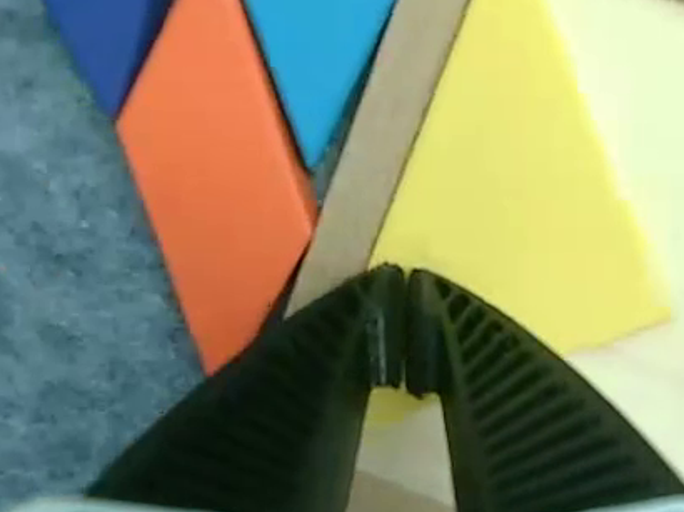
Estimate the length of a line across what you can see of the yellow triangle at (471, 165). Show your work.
Physical span ≈ 3.1 cm
Edge pixels: (394, 197), (590, 117)
Apparent span = sqrt((590 - 394)^2 + (197 - 117)^2) = 212 px
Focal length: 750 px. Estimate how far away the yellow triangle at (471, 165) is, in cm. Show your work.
Distance = focal length * physical span / apparent span = 750 * 3.1 / 212 = 11.0 cm
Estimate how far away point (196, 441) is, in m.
0.085
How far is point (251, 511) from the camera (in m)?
0.077
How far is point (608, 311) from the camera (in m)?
0.114
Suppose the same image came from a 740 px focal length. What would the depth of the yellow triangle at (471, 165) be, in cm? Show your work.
Distance = focal length * physical span / apparent span = 740 * 3.1 / 212 = 10.8 cm
